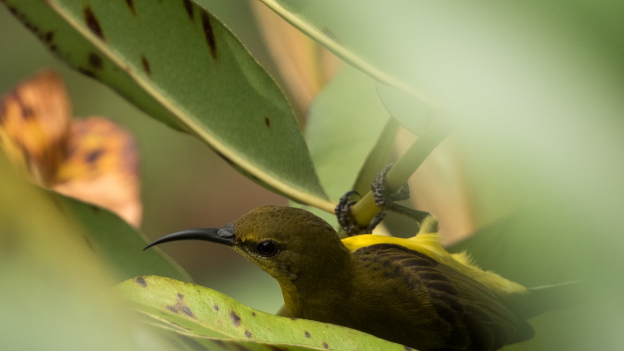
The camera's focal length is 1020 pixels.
Need the farther of the green leaf seen at (237,319) and the plant stem seen at (402,170) from the camera.
Answer: the plant stem
Using depth, how far is the green leaf seen at (237,319) from the plant stem seen at (402,170)?
Answer: 2.6 inches
